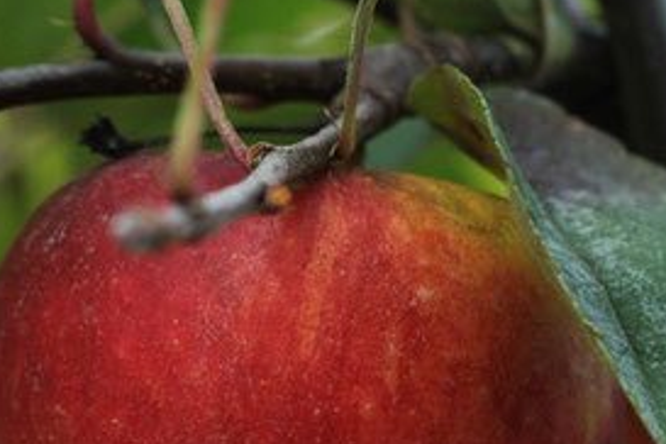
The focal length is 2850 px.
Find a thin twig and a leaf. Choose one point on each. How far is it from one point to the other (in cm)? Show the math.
Thin twig: at (325, 140), depth ≈ 30.7 cm
Leaf: at (650, 284), depth ≈ 31.0 cm
Gap across the image ≈ 3.8 cm
Depth gap = 31.0 − 30.7 = 0.3 cm
Total distance = √(gap across the image² + depth gap²) = √(3.8² + 0.3²) = 3.8 cm
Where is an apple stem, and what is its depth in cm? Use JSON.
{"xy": [357, 71], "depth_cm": 30.4}
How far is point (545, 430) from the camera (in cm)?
31.2
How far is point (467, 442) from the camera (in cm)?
30.6
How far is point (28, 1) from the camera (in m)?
0.53
